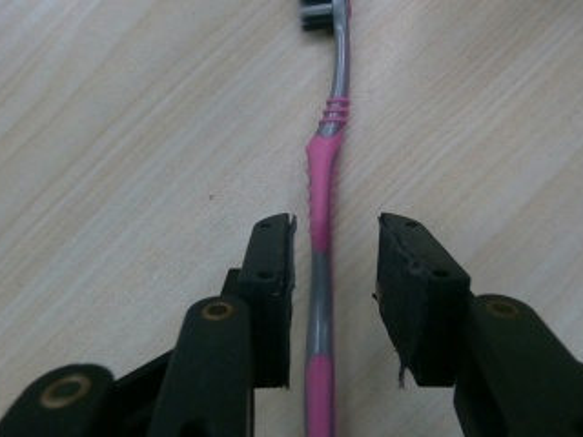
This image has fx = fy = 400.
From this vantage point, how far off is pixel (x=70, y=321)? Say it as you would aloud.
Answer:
Fourteen centimetres
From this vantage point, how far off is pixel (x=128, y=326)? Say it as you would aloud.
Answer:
Fourteen centimetres
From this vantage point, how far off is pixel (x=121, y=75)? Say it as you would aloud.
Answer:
Fifteen centimetres
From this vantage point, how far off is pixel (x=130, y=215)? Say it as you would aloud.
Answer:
Fourteen centimetres
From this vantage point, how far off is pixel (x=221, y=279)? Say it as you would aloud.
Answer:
Fourteen centimetres
